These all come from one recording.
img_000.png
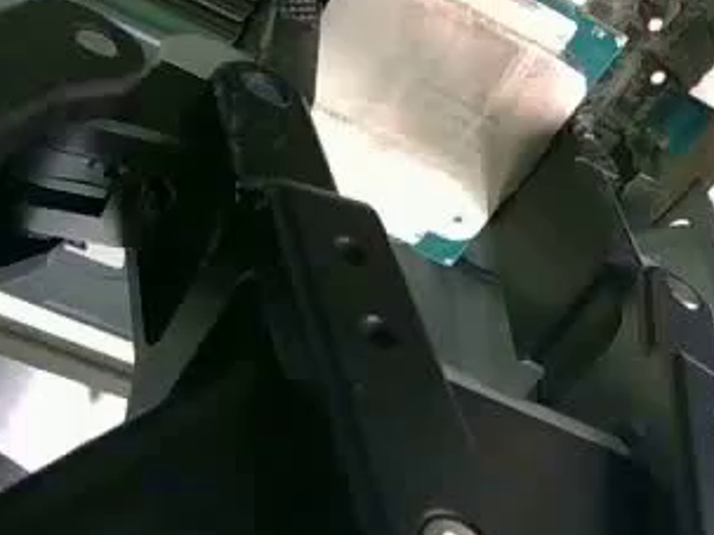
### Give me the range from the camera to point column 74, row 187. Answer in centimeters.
10.3

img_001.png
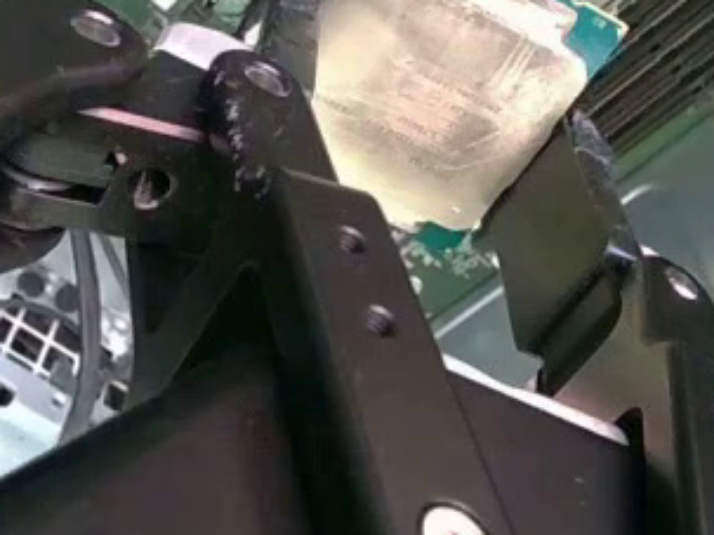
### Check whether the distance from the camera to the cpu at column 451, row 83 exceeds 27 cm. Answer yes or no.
no

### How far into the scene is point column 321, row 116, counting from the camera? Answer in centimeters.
14.7

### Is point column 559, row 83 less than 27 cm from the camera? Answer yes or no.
yes

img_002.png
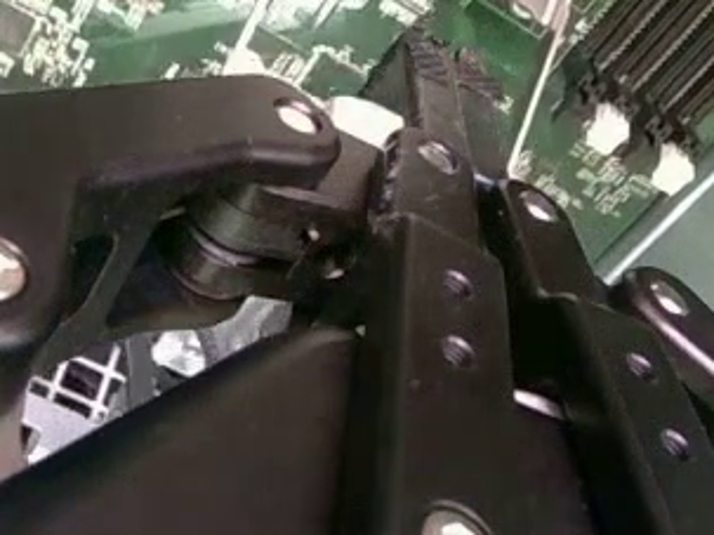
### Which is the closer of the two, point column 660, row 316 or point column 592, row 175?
point column 660, row 316

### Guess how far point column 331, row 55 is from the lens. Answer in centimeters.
22.0

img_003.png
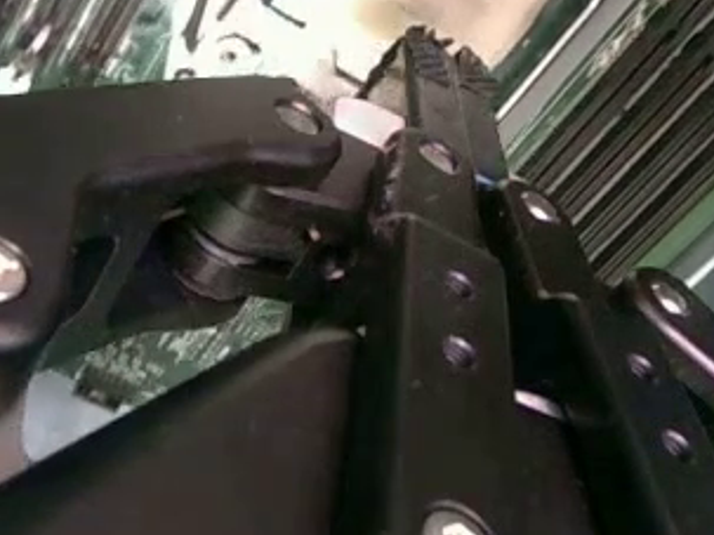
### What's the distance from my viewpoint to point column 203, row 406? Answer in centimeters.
7.4

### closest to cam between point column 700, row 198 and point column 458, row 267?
point column 458, row 267

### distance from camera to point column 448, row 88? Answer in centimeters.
15.0

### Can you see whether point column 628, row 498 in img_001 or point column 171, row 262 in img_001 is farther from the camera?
point column 171, row 262 in img_001

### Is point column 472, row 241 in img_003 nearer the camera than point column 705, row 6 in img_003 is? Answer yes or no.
yes

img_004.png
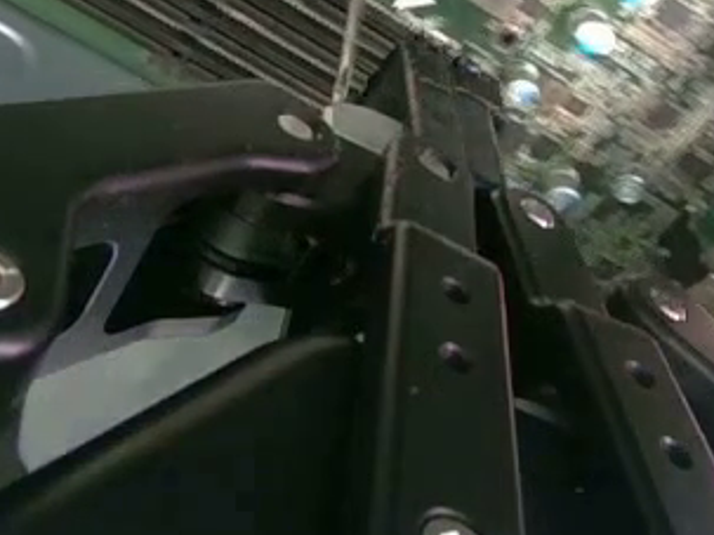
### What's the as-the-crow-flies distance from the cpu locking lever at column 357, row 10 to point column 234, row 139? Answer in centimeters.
10.9

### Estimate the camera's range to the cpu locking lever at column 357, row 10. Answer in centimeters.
20.1

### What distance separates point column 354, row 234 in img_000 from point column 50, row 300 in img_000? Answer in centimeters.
14.9

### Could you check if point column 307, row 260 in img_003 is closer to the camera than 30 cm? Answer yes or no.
yes

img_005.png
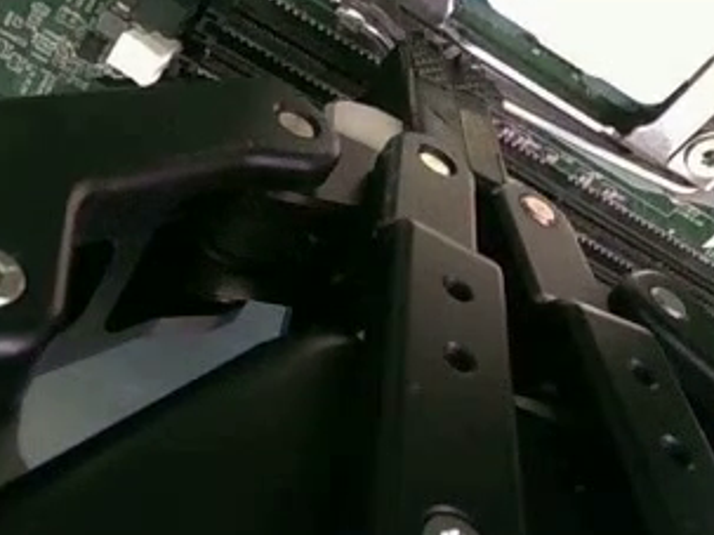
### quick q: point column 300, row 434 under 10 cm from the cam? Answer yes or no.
yes

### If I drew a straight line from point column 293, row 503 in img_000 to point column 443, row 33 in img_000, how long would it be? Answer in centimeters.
8.7

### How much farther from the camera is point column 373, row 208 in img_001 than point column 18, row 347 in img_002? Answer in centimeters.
2.5

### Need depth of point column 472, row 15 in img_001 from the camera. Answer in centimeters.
13.5

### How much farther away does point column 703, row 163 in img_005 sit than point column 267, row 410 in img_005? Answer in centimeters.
8.7

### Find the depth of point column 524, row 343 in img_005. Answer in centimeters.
10.7

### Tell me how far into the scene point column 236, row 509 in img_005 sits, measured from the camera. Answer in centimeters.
7.0

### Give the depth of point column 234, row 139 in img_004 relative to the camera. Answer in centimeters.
10.1

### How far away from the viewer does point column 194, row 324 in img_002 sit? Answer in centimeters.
10.9

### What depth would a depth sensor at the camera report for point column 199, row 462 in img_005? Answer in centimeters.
7.2

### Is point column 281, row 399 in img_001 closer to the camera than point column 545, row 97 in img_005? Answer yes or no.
yes

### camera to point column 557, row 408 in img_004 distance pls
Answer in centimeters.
9.6

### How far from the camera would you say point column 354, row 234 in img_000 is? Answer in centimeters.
8.9

